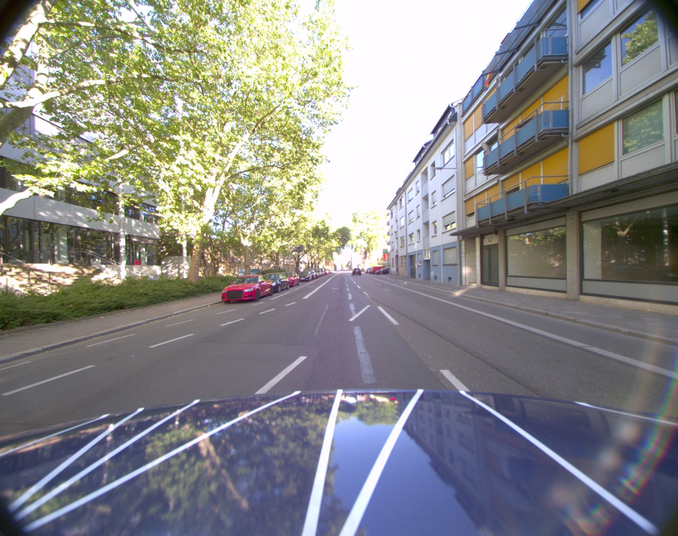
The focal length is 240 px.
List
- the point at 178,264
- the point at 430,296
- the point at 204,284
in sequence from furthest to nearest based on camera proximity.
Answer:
the point at 178,264 → the point at 204,284 → the point at 430,296

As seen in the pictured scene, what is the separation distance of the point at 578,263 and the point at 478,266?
6.49 metres

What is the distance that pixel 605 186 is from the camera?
26.0 feet

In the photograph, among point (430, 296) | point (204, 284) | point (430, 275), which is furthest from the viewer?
point (430, 275)

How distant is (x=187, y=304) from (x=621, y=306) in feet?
57.3

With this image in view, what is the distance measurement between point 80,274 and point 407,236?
31078 mm

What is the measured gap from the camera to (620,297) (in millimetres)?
7566

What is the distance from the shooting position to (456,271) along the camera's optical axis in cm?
1836

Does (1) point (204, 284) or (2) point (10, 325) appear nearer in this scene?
(2) point (10, 325)

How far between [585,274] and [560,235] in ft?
12.1

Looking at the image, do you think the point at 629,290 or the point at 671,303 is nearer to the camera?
the point at 671,303

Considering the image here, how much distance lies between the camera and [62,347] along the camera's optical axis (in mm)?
5751

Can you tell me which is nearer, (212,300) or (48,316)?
(48,316)

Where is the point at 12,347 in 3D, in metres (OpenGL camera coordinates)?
(-7.85, -1.83, -5.70)

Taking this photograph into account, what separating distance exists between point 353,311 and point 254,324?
3714 mm

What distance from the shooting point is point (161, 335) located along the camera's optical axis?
6.86 metres

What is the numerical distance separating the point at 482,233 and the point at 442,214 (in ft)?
21.2

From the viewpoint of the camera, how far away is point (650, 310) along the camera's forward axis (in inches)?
268

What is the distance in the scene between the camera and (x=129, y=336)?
22.7 ft

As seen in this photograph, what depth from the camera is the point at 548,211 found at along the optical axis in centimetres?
904

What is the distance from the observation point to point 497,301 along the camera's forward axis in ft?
35.4

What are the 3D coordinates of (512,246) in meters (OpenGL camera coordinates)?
(9.18, 1.26, -12.73)

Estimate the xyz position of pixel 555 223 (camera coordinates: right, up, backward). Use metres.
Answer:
(8.86, 1.91, -9.78)
